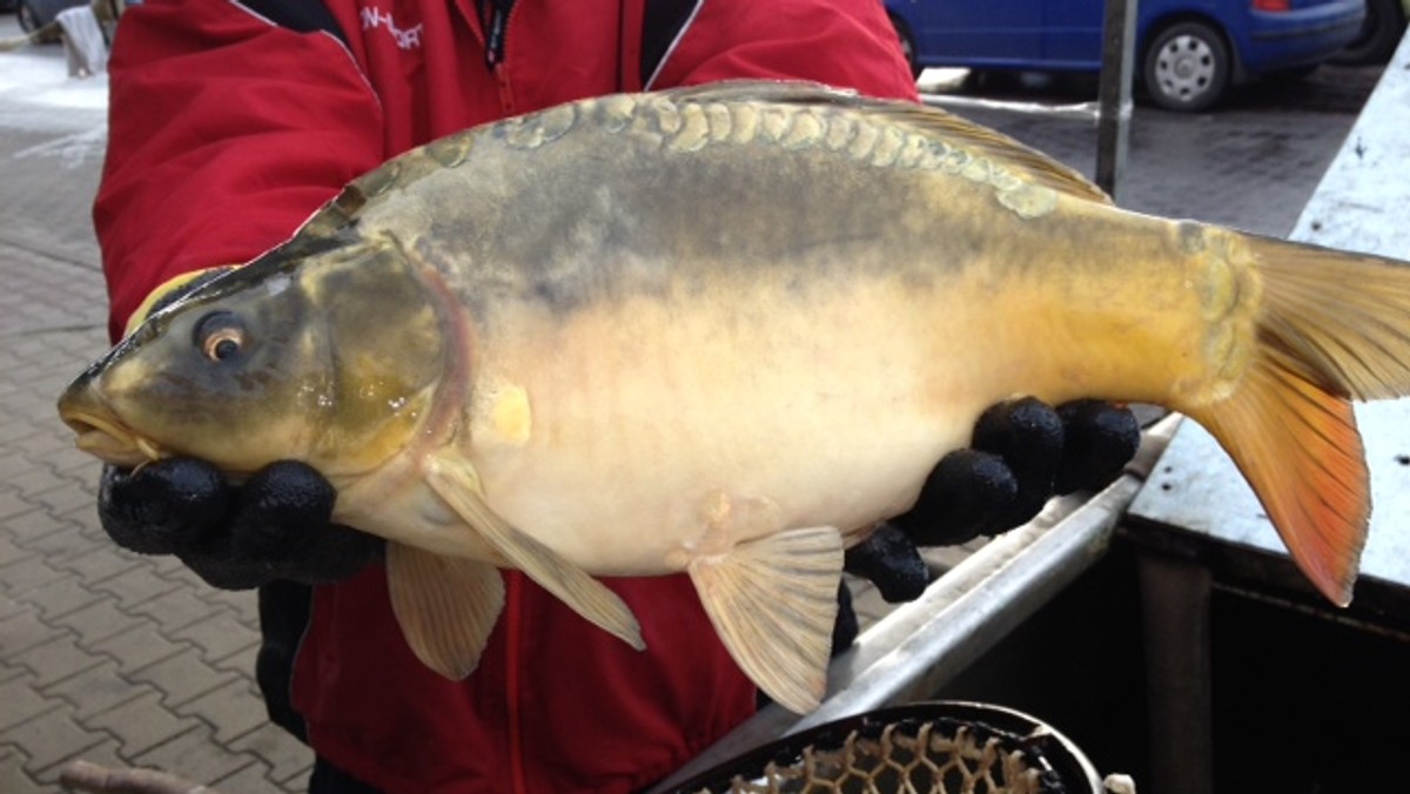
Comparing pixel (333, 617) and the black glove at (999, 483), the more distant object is pixel (333, 617).
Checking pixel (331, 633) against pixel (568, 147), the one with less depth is pixel (568, 147).
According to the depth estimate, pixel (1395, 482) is 1.032 m from the camera.
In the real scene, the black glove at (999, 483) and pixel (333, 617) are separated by 0.302 m, point to point.
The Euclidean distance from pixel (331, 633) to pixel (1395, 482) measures 0.478 m.
